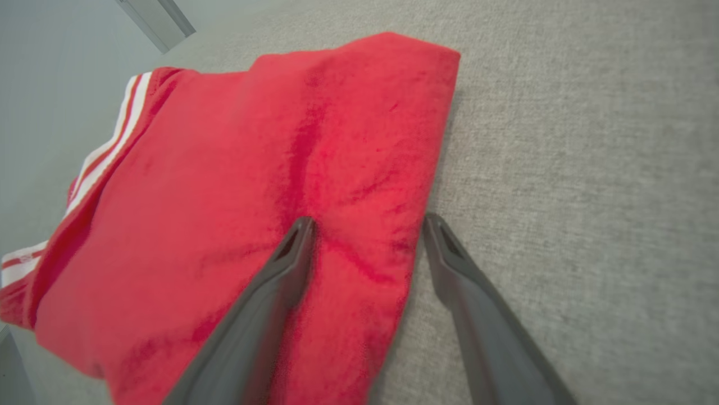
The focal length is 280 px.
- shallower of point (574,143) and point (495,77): point (574,143)
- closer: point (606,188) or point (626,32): point (606,188)
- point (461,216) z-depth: 9.1 centimetres
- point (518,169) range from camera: 9.2 centimetres
